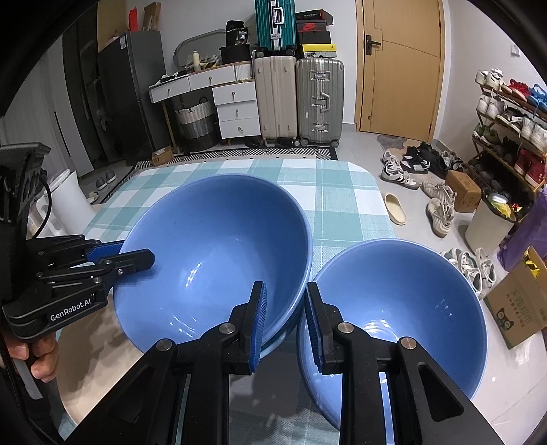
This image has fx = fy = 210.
distance from camera to the table stand suitcases at (301, 99), in m? Round it. 1.5 m
What's the depth of the white dresser at (222, 99) in this frame, in m? Round it. 1.5 m
Does the spot at (377, 221) or the spot at (224, 124) sit farther from the camera? the spot at (224, 124)
Give an estimate of the distance between the table stand suitcases at (301, 99) and the spot at (223, 226). Use m. Round it. 1.7 m
Pick the nearer of the spot at (210, 94) and the spot at (223, 226). the spot at (223, 226)
delta depth the spot at (436, 129) vs the spot at (322, 251), in m? Round it. 1.6 m
